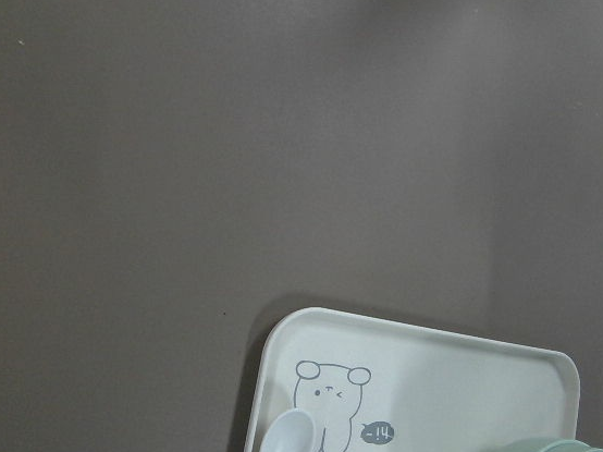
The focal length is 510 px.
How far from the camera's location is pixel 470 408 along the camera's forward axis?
39.5cm

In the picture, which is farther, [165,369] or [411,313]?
[411,313]

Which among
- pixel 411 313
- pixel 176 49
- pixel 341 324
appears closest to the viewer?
pixel 176 49

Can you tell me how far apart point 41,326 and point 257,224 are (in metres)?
0.134

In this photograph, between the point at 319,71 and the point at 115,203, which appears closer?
the point at 115,203

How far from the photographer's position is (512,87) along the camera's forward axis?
0.441 metres

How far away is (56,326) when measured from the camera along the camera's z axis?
268 millimetres

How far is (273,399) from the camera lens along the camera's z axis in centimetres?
31.9

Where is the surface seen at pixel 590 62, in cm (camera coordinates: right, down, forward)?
(28.1, -15.9, 49.4)

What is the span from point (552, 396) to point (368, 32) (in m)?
0.344

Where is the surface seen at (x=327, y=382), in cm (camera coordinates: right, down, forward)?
(1.7, 10.6, 33.8)

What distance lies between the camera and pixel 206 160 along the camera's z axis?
1.022ft

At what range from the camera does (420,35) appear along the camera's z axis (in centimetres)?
39.7

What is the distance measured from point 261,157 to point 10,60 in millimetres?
147

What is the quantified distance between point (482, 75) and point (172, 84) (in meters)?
0.261

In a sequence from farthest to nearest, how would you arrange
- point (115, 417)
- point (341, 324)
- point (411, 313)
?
point (411, 313) → point (341, 324) → point (115, 417)

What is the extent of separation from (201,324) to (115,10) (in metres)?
0.188

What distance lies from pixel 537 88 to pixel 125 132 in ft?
1.178

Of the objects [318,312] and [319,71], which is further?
[319,71]

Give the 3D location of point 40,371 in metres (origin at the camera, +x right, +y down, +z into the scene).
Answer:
(-0.136, 0.076, 0.263)

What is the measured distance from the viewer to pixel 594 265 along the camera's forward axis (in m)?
0.480

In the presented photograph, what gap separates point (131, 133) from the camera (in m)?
0.292

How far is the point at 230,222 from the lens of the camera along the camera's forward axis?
1.036 ft
